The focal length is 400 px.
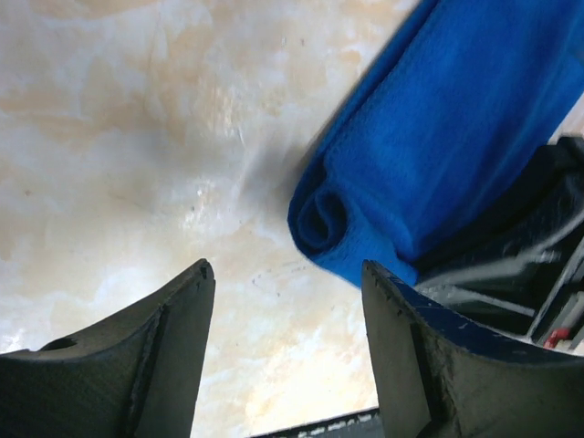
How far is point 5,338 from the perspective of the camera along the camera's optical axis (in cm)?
15.7

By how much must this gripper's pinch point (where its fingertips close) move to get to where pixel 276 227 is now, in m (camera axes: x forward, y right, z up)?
(0.056, -0.006, 0.015)

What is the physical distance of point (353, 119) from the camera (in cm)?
19.3

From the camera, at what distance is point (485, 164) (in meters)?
0.25

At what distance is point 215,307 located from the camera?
207 mm

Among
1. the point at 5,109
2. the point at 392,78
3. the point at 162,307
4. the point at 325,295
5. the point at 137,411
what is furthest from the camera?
the point at 325,295

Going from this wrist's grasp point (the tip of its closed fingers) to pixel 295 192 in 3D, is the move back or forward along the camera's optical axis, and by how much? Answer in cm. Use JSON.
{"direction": "forward", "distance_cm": 4.8}

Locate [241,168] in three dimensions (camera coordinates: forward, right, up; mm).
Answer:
(180, -23, 23)

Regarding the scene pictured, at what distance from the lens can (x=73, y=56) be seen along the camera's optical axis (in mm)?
129

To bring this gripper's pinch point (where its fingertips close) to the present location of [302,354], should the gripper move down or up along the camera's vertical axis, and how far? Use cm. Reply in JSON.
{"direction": "down", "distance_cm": 7.1}

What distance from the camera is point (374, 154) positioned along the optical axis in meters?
0.20

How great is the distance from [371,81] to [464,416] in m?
0.16

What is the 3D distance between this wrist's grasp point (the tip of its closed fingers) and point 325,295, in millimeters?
106

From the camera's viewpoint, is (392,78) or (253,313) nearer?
(392,78)

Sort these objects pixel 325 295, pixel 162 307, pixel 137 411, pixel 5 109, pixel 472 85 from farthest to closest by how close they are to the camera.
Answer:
pixel 325 295 → pixel 472 85 → pixel 5 109 → pixel 162 307 → pixel 137 411

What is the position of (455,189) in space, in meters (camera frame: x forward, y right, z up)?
(0.248, 0.103, 0.019)

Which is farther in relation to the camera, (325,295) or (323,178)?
(325,295)

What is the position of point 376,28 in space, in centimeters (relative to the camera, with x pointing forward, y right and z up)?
(18.5, 4.0, 8.9)

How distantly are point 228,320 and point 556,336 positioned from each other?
0.579 feet

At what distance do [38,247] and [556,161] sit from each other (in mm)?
233

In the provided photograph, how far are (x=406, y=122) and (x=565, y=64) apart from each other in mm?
128

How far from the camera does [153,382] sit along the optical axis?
8.1 cm

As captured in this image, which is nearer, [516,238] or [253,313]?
[516,238]

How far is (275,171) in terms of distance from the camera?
7.45 inches

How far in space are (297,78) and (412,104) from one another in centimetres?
6.6

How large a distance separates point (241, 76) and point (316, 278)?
4.97 inches

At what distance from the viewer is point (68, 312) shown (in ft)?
0.55
